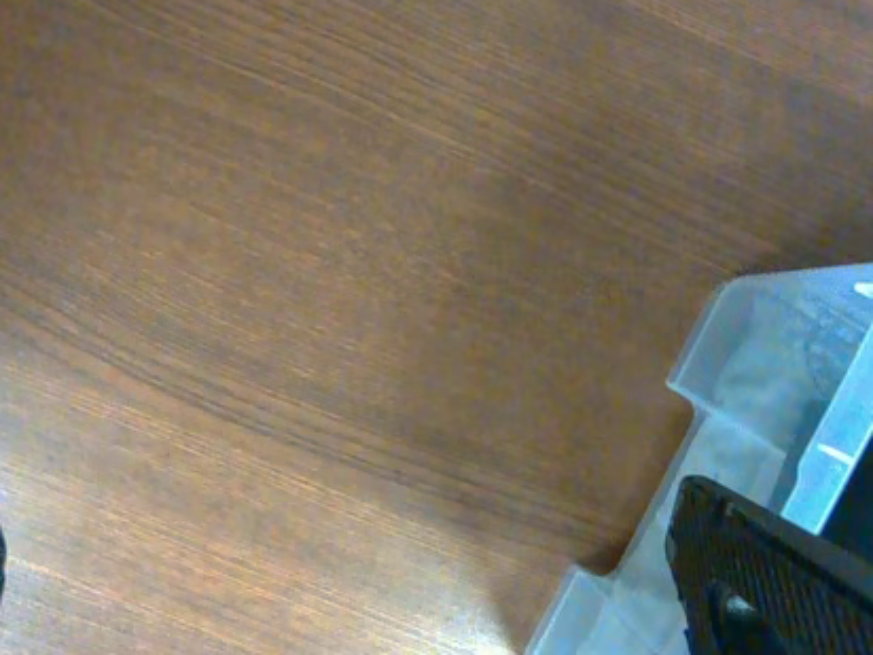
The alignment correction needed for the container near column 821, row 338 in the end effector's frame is 18.9 cm right and 6.7 cm down.
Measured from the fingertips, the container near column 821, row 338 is 25.6 cm away.
